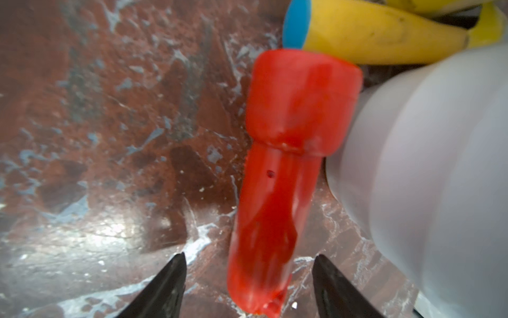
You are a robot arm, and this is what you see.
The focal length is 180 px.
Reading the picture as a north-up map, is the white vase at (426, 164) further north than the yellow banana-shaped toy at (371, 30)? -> No
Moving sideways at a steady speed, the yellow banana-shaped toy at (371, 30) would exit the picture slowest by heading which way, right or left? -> Left
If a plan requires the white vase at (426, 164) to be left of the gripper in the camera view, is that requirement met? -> No
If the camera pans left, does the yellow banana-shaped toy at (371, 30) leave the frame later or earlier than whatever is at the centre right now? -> Earlier
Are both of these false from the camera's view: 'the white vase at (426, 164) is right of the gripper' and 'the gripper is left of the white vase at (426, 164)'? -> No
